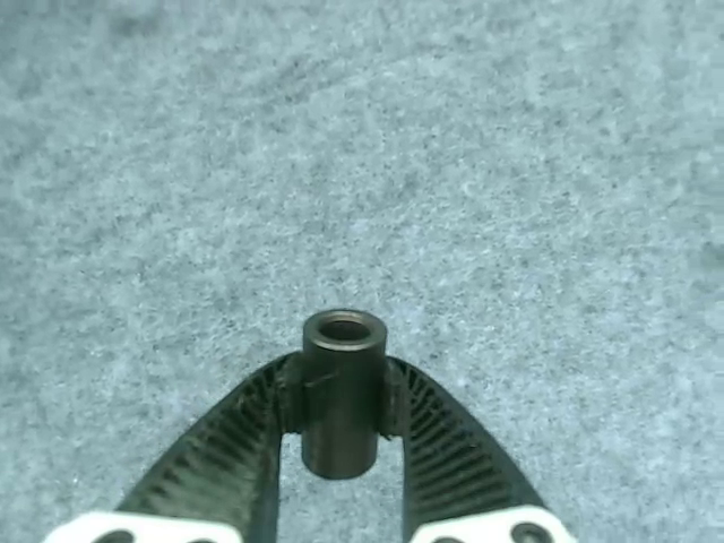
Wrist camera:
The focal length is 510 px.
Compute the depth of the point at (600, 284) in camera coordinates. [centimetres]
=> about 16.5 centimetres
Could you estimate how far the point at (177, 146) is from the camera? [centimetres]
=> about 16.4 centimetres
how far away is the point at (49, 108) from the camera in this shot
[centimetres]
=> about 16.4 centimetres
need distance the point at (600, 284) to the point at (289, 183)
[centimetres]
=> about 10.5 centimetres
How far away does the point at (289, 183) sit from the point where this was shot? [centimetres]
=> about 16.4 centimetres
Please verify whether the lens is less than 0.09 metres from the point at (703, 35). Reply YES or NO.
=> NO
